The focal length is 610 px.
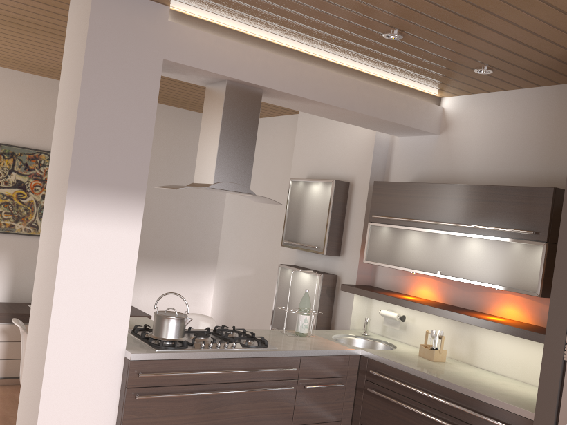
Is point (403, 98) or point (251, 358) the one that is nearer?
point (251, 358)

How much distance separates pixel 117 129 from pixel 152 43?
484 mm

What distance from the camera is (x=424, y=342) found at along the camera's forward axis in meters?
4.31

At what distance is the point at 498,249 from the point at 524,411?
93 centimetres

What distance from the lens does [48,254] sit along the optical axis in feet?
10.2

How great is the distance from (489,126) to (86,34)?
259 cm

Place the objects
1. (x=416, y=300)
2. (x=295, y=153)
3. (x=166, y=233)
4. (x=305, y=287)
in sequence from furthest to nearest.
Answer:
(x=166, y=233)
(x=295, y=153)
(x=305, y=287)
(x=416, y=300)

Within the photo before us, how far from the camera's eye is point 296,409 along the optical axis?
374 cm

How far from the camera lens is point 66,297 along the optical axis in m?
2.97

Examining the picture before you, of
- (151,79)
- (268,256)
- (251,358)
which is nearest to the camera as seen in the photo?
(151,79)

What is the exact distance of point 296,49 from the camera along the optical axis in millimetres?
3672

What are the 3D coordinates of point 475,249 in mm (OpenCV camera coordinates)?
(1149, 220, 3690)

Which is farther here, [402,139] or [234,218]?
[234,218]

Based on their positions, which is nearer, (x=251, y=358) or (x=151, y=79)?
(x=151, y=79)

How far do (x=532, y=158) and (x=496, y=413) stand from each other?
1569 mm

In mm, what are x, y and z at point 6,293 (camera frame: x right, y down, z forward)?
(-2537, 741, 5560)

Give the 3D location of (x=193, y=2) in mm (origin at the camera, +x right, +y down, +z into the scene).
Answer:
(-450, -1048, 3068)

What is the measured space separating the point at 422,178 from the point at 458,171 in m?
0.32

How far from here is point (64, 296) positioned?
2.97 metres

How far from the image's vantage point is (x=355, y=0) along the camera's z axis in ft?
9.08

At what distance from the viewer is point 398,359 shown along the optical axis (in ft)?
12.6

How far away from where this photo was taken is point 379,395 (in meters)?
3.80

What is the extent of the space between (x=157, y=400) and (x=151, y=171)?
347 cm
